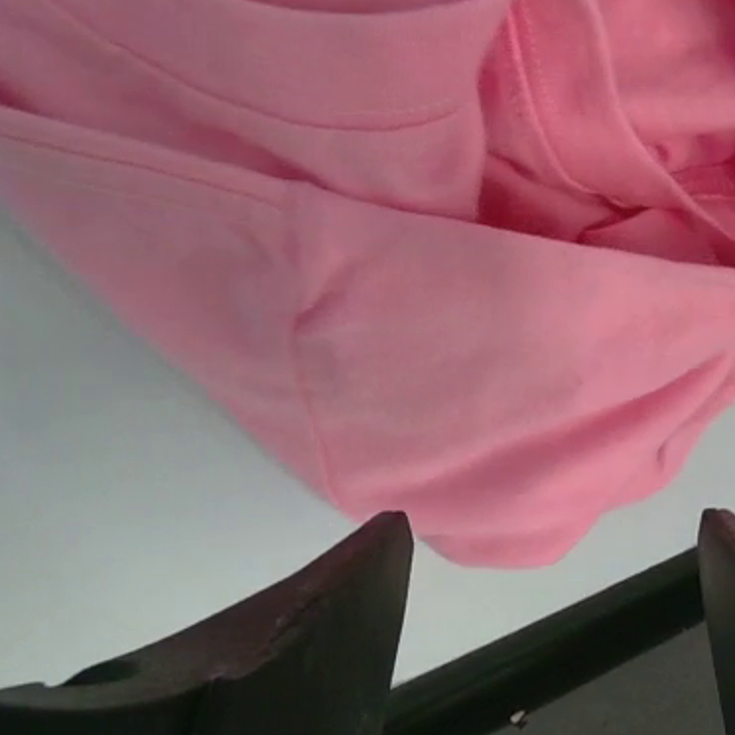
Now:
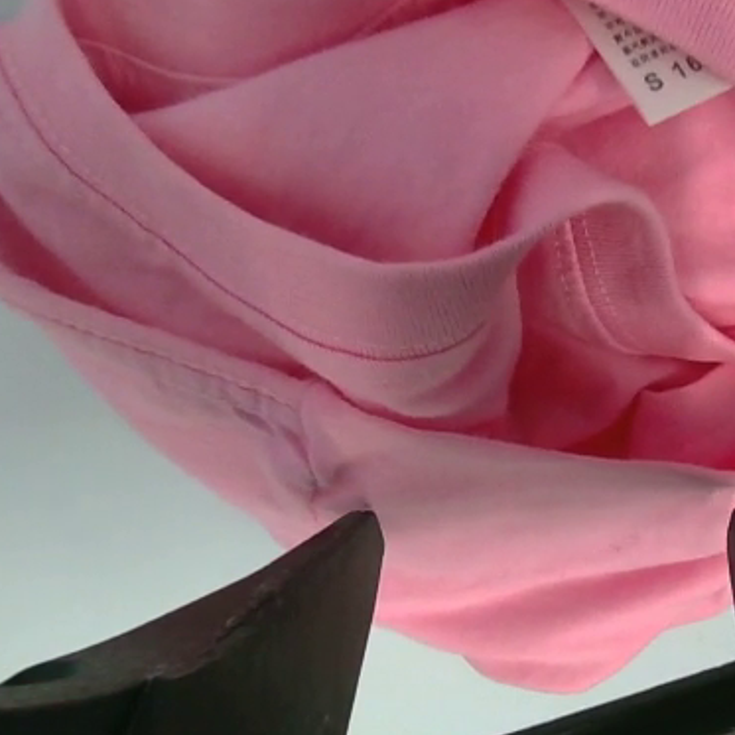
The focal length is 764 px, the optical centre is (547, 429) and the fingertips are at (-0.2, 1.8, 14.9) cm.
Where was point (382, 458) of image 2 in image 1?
[368, 260]
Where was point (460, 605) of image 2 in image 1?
[436, 466]
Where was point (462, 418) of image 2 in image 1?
[445, 207]
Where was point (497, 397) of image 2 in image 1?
[470, 198]
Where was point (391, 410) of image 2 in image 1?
[381, 194]
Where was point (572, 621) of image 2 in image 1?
[538, 480]
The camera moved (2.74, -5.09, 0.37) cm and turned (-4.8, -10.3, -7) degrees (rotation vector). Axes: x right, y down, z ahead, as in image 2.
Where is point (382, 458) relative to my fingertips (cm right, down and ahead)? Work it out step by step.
Same point in image 1: (368, 260)
Lens distortion: small
Without the rotation = (368, 260) rotated by (4.8, 10.3, 7) degrees = (531, 184)
Parallax in y = 184 − 458 = -274 px
Pixels from centre = 184 − 429 = -245 px
Depth = (focal length × move down − pixels from centre × move ahead) ÷ parallax = (764 × (-5.09) − (-245) × 0.37) ÷ (-274) = (-3888.76 − (-90.65)) ÷ (-274) = -3798.11 ÷ (-274) = 13.9 cm
Right of the camera = (x − centre x) × depth ÷ focal length = (382 − 547) × 13.9 ÷ 764 = -3.0 cm
Down from the camera = (y − centre y) × depth ÷ focal length = (458 − 429) × 13.9 ÷ 764 = 0.5 cm
Offset = (right, down, depth) − fingertips = (-3.0, 0.5, 13.9) − (-0.2, 1.8, 14.9) = (-2.8, -1.3, -1.0) cm
If I closed now, would that point be between the fingertips? maybe
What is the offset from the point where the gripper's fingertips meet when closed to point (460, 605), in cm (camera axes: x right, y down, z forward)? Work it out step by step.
Same point in image 1: (436, 466)
Lens distortion: small
Without the rotation = (436, 466) rotated by (4.8, 10.3, 7) degrees = (574, 397)
Parallax in y = 397 − 605 = -208 px
Pixels from centre = 397 − 429 = -32 px
Depth = (focal length × move down − pixels from centre × move ahead) ÷ parallax = (764 × (-5.09) − (-32) × 0.37) ÷ (-208) = (-3888.76 − (-11.84)) ÷ (-208) = -3876.92 ÷ (-208) = 18.6 cm
Right of the camera = (x − centre x) × depth ÷ focal length = (460 − 547) × 18.6 ÷ 764 = -2.1 cm
Down from the camera = (y − centre y) × depth ÷ focal length = (605 − 429) × 18.6 ÷ 764 = 4.3 cm
Offset = (right, down, depth) − fingertips = (-2.1, 4.3, 18.6) − (-0.2, 1.8, 14.9) = (-1.9, 2.5, 3.7) cm
If I closed now, would that point be between the fingertips? no
